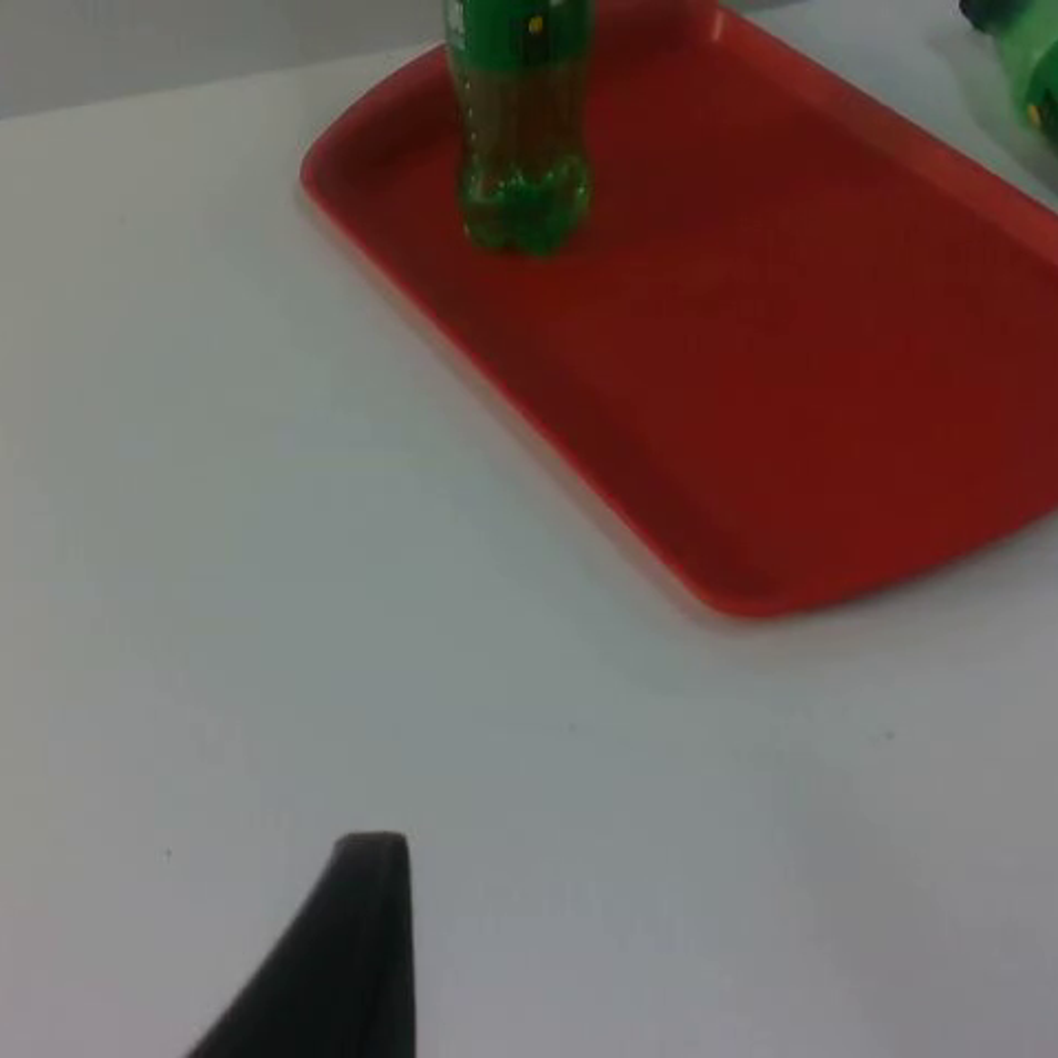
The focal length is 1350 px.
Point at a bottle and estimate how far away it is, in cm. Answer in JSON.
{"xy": [516, 54], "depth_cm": 53.3}
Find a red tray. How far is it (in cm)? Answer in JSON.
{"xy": [825, 358], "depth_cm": 56.3}
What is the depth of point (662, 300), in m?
0.591
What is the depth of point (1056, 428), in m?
0.531
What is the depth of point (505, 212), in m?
0.598
